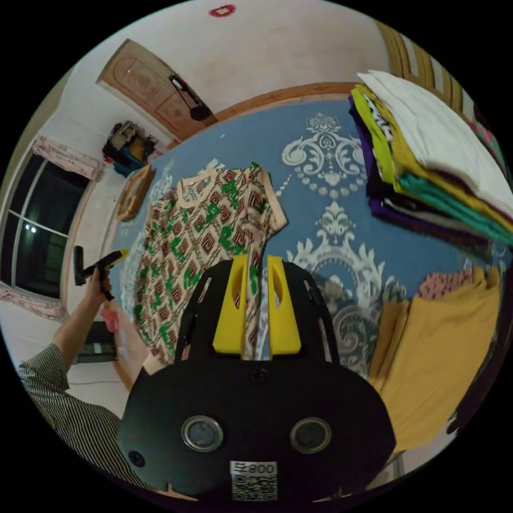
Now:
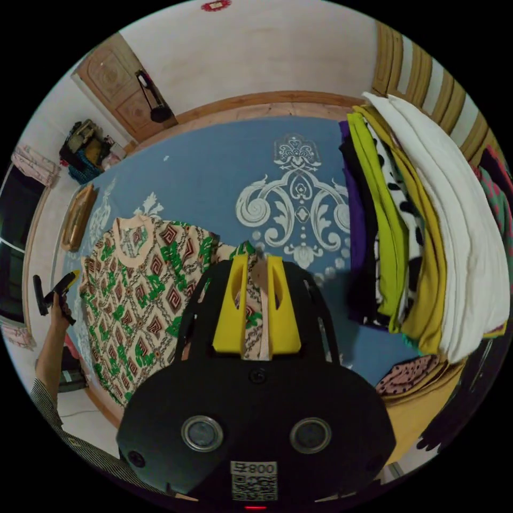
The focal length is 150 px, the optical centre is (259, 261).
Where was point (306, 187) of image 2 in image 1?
[331, 141]
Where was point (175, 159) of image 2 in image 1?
[229, 135]
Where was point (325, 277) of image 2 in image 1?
[350, 190]
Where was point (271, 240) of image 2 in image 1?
[308, 171]
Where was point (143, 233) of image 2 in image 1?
[207, 182]
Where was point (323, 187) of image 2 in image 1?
[343, 140]
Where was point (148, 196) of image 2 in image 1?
[210, 162]
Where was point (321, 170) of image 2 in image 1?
[341, 131]
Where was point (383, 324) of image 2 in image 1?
[398, 205]
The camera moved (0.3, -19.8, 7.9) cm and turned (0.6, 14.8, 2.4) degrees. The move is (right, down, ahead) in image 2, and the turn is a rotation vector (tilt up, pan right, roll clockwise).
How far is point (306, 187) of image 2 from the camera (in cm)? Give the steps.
Match in image 1: (331, 141)
Lens distortion: too large to triangulate
Depth by eye ~ 30.0 cm
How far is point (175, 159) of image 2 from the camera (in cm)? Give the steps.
Match in image 1: (229, 135)
Lens distortion: too large to triangulate
Depth by eye ~ 40.2 cm
